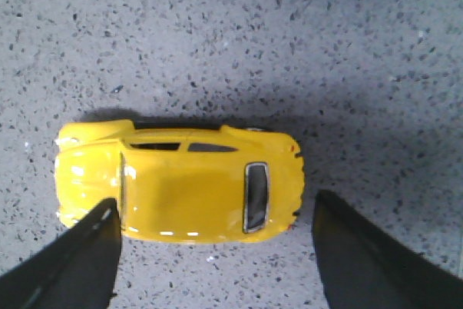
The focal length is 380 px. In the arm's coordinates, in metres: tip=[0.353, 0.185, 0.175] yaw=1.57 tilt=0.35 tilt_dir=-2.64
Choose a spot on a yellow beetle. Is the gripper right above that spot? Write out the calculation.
Yellow beetle: pixel (226, 184)
Spot straight below the gripper: (233, 204)
Error right in the image ≈ -0.002 m
Error up in the image ≈ 0.007 m
Image right, in the arm's axes = (cos(yaw), sin(yaw)) = (cos(1.57), sin(1.57)) = (0.001, 1.000)
Image up, in the arm's axes = (-sin(yaw), cos(yaw)) = (-1.000, 0.001)
Move = error right × image right + error up × image up = -0.002 × (0.001, 1.000) + 0.007 × (-1.000, 0.001) = (-0.007, -0.002) m
Goal = tip + move = (0.353, 0.185) + (-0.007, -0.002) = (0.346, 0.183) m
Distance to move = √((-0.007)² + (-0.002)²) = 0.007 m
Lined up (within 0.02 m)? 0.007 < 0.02, so yes
